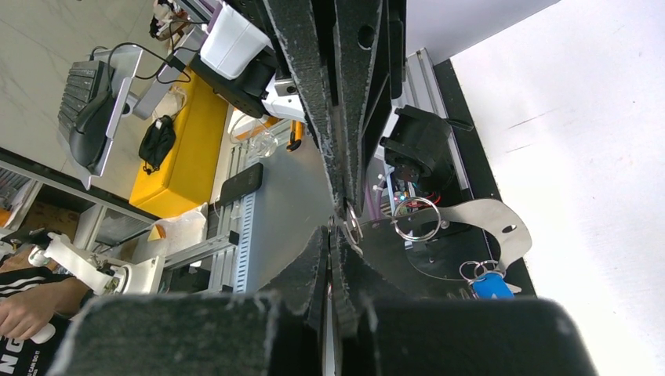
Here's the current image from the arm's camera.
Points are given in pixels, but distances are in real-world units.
Query: How far are the point at (161,48) and the point at (243,95) from each other? Round it.
Result: Roughly 2.8 m
Query: How far does the point at (243,95) lie from the point of view of this shot? Round it.
Result: Roughly 0.5 m
Query: What distance is the point at (116,191) from the camera at? Round it.
Result: Roughly 2.3 m
Query: Depth estimate for the point at (163,193), please. Round it.
Result: Roughly 2.1 m
Query: The point at (290,222) is how far from the point at (54,134)? Round it.
Result: Roughly 2.2 m
Query: What is the depth value of the point at (290,222)? Round it.
Result: Roughly 0.7 m
Query: Can you see whether the point at (54,134) or the point at (611,309) is farther from the camera?
Result: The point at (54,134)
